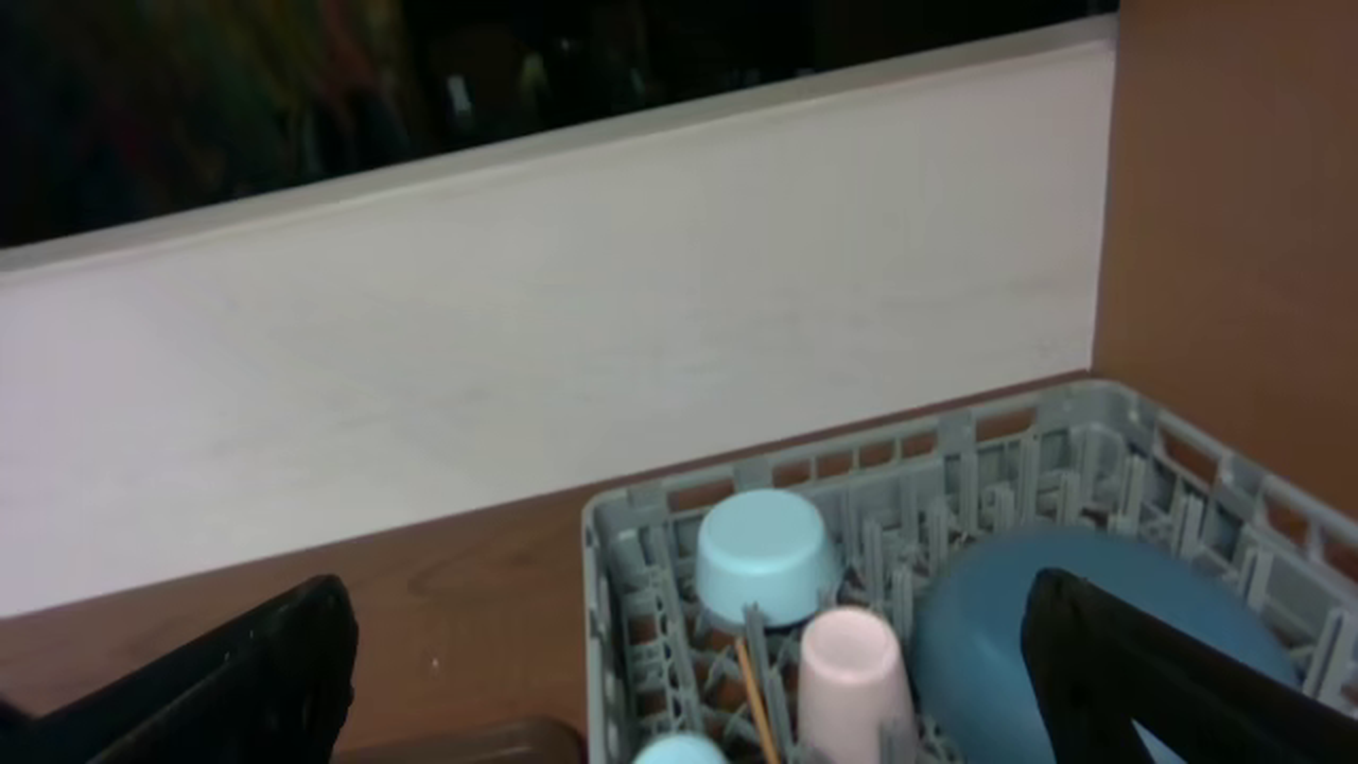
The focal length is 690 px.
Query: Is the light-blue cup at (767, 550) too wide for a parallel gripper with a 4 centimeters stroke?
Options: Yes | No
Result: Yes
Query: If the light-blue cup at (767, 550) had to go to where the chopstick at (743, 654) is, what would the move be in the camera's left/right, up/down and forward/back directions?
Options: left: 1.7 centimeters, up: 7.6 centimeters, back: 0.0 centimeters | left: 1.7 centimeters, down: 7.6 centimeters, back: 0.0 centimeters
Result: left: 1.7 centimeters, down: 7.6 centimeters, back: 0.0 centimeters
